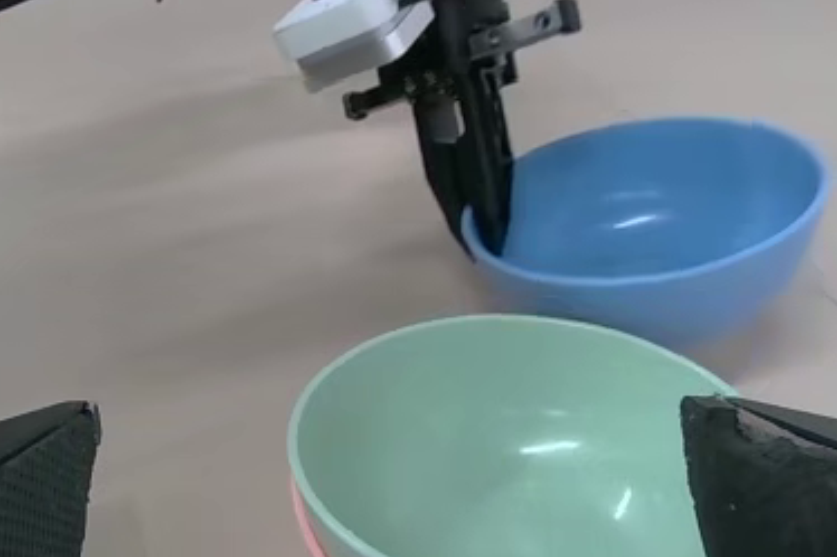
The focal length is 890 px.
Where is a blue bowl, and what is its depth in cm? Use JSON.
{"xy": [663, 229], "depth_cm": 39.6}
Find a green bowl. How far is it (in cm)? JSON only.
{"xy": [488, 464], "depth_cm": 30.3}
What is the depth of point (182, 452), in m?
0.340
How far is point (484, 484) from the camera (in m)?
0.300
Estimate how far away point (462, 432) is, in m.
0.303
